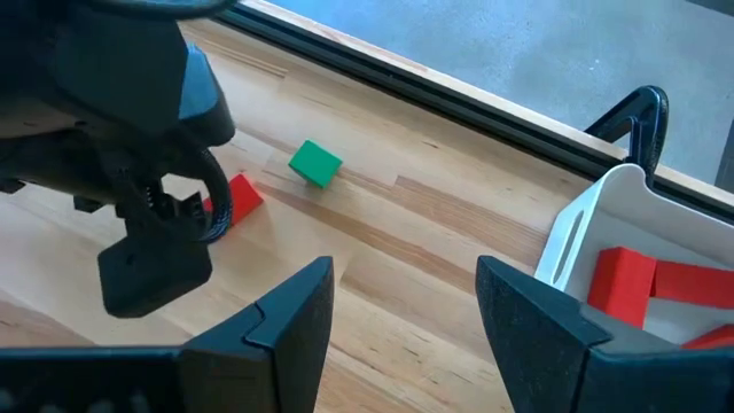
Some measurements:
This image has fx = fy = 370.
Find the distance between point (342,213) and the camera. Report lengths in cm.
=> about 34.0 cm
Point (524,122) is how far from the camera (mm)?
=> about 346 mm
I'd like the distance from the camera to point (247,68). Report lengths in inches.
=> about 15.0 in
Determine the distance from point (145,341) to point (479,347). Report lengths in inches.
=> about 11.2 in
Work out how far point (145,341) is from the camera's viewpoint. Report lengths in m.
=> about 0.314 m
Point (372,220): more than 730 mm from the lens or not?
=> no
